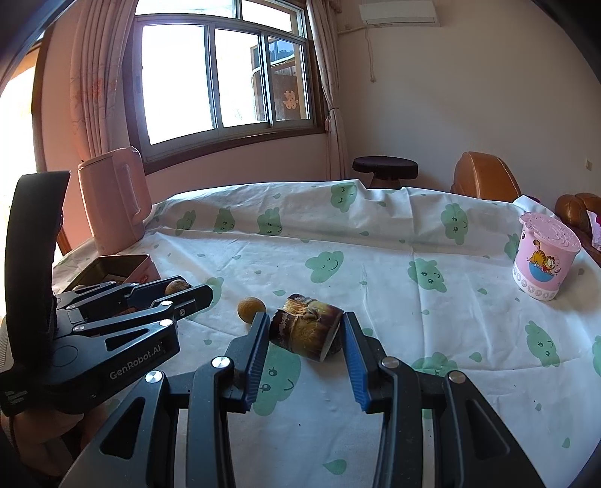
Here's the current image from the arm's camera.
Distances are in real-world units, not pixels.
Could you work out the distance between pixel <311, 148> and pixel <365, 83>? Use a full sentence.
The direct distance between pixel <311, 148> and pixel <365, 83> works out to 1.0 m.
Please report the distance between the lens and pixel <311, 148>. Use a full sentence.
The camera sees pixel <311, 148> at a depth of 2.0 m.
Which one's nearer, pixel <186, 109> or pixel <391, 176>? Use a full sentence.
Between pixel <186, 109> and pixel <391, 176>, the one that comes first in depth is pixel <186, 109>.
